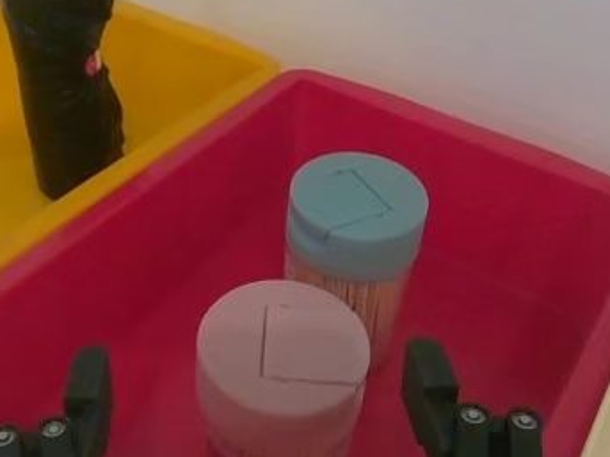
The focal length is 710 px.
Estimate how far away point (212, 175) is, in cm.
31.3
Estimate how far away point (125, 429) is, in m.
0.270
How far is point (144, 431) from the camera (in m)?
0.270
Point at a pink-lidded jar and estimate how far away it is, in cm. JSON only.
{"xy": [281, 347], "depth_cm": 20.0}
